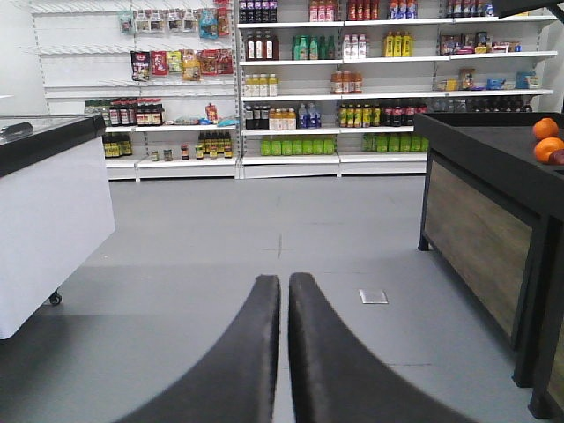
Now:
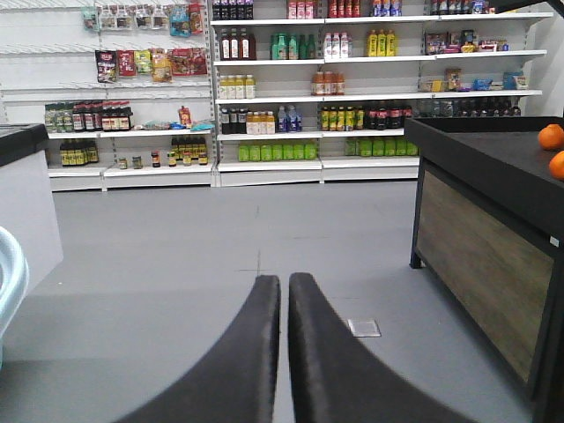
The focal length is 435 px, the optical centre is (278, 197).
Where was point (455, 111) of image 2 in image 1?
[468, 109]
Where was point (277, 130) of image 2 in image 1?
[297, 126]
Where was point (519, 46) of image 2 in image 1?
[532, 47]
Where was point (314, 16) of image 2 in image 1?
[334, 19]
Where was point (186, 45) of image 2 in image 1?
[214, 46]
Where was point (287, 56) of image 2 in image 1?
[308, 57]
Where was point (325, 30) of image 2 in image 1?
[344, 32]
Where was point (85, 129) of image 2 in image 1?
[120, 123]
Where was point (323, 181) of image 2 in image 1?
[340, 175]
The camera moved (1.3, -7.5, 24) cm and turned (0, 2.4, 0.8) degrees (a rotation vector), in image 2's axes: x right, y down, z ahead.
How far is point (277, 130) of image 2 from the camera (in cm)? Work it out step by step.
In image 1: (297, 126)
Lens distortion: small
Without the rotation = (297, 126) rotated by (0, -2.4, -0.8) degrees = (278, 126)
Parallax in y = 126 - 130 = -4 px, too small to triangulate
Depth by eye ≈ 373.4 cm
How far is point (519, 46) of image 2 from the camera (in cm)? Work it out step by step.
In image 1: (532, 47)
Lens distortion: small
Without the rotation = (532, 47) rotated by (0, -2.4, -0.8) degrees = (506, 47)
Parallax in x = 506 - 519 = -13 px
Pixels from centre = 506 - 278 = 228 px
Depth = (focal length × move right - pixels from centre × move ahead) / parallax = (435 × 1.3 - 228 × 24) / (-13) = (565.5 - 5472) / (-13) = -4906.5 / (-13) = 377.4 cm
